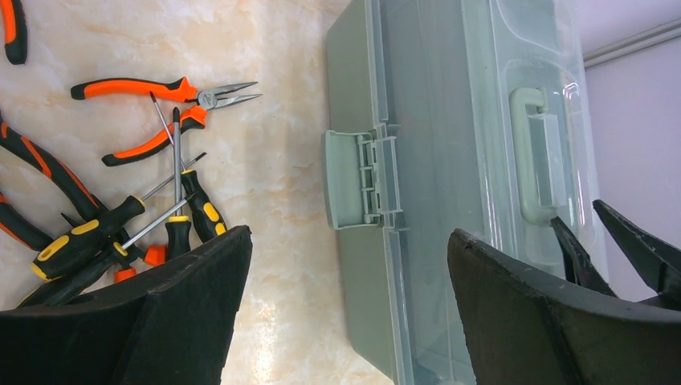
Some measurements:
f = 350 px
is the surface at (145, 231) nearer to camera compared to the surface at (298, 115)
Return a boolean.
true

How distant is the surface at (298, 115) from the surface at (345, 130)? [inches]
The real-world distance between the surface at (345, 130) and the surface at (298, 115) is approximately 2.4 in.

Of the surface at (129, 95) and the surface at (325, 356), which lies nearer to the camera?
Looking at the surface at (129, 95) and the surface at (325, 356), what sits nearer the lens is the surface at (129, 95).

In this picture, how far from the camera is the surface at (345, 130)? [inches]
The distance from the camera to the surface at (345, 130) is 15.3 in.

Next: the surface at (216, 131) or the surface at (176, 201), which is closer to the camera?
Between the surface at (216, 131) and the surface at (176, 201), the one closer to the camera is the surface at (176, 201).

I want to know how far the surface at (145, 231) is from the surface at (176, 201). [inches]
Going straight from the surface at (145, 231) to the surface at (176, 201) covers 1.3 in.

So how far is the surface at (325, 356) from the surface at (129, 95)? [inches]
distance from the surface at (325, 356) to the surface at (129, 95) is roughly 13.3 in

